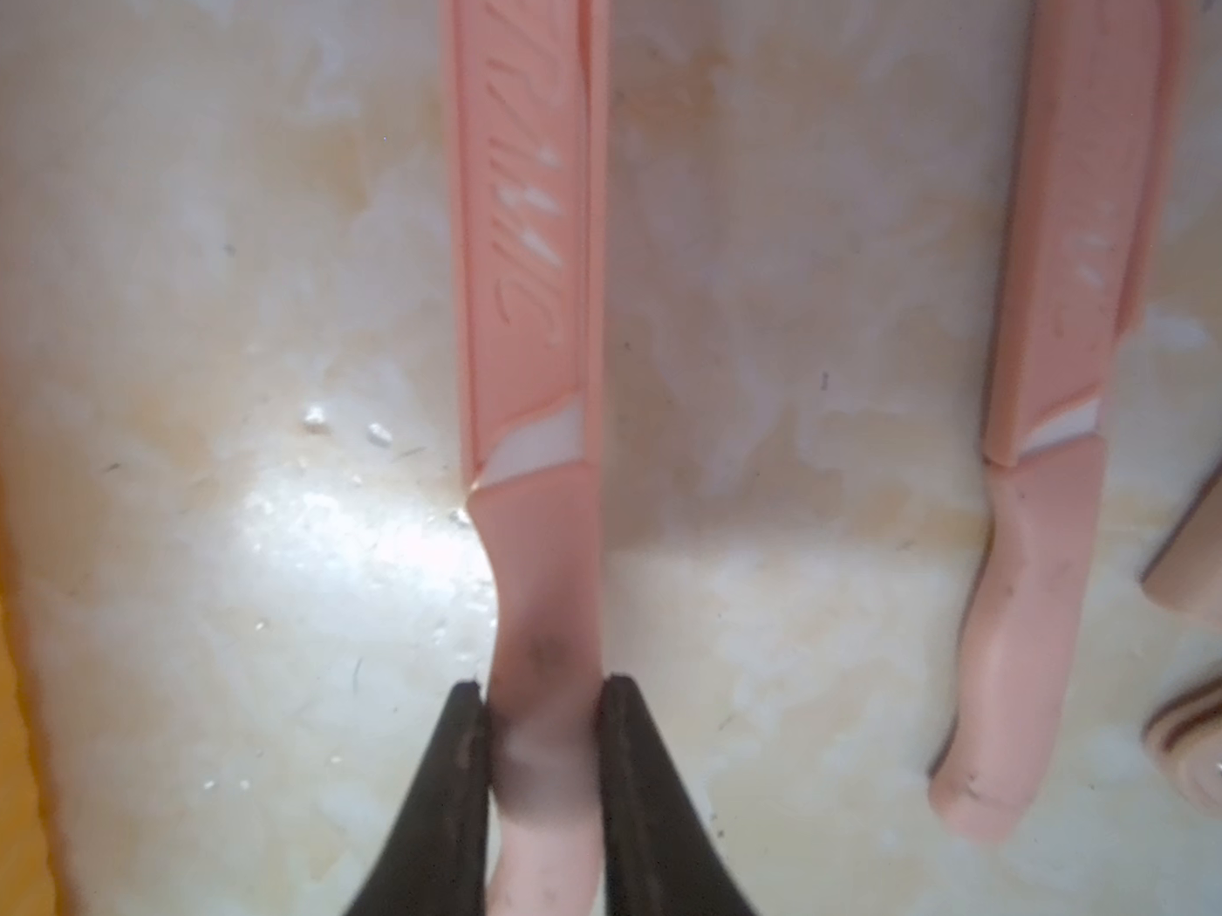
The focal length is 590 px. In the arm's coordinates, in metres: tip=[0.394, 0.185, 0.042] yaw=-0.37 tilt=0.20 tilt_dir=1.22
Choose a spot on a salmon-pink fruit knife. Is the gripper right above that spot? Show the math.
Salmon-pink fruit knife: at (1100, 114)
Going straight down, the gripper lands at: (537, 732)
Error right in the image ~ 0.087 m
Error up in the image ~ 0.092 m
Image right, in the arm's axes = (cos(yaw), sin(yaw)) = (cos(-0.37), sin(-0.37)) = (0.932, -0.362)
Image up, in the arm's axes = (-sin(yaw), cos(yaw)) = (0.362, 0.932)
Move = error right * image right + error up * image up = 0.087 * (0.932, -0.362) + 0.092 * (0.362, 0.932) = (0.114, 0.054) m
Goal = tip + move = (0.394, 0.185) + (0.114, 0.054) = (0.508, 0.239) m
Length of the move = sqrt(0.114**2 + 0.054**2) = 0.126 m
Lined up (within 0.02 m)? 0.126 >= 0.02, so no
